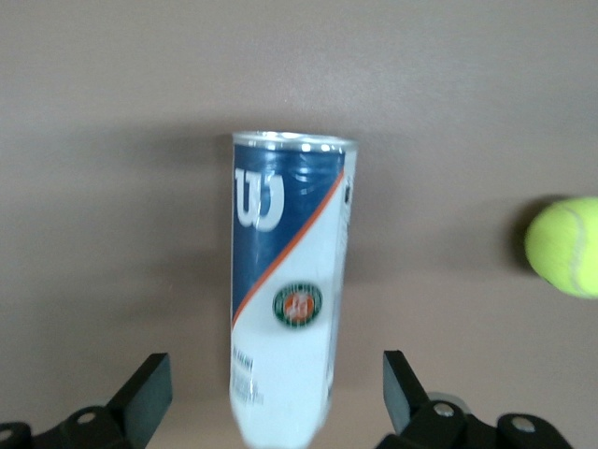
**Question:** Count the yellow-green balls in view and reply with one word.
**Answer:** One

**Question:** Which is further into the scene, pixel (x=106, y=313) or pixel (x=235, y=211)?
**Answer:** It's pixel (x=106, y=313).

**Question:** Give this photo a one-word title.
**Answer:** Tennis

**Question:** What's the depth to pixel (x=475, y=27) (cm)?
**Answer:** It's about 23 cm away.

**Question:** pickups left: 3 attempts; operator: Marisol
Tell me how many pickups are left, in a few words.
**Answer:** 3 attempts

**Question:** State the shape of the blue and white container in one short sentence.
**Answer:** It is a tall cylinder.

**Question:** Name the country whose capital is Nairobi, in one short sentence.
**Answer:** Nairobi is the capital of Kenya.

